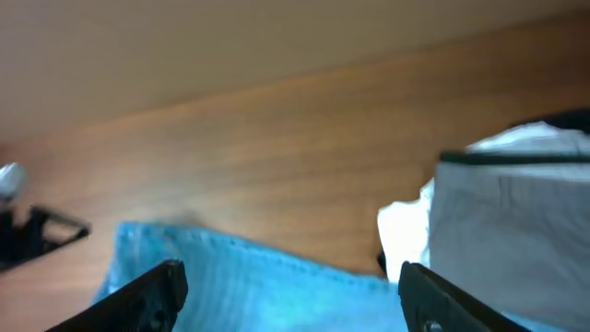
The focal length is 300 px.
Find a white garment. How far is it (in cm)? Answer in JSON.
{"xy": [402, 218], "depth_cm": 43.3}
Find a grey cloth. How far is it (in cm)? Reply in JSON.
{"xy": [509, 239], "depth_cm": 37.1}
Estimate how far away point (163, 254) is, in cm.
51.7
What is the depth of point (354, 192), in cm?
48.1
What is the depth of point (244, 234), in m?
0.498
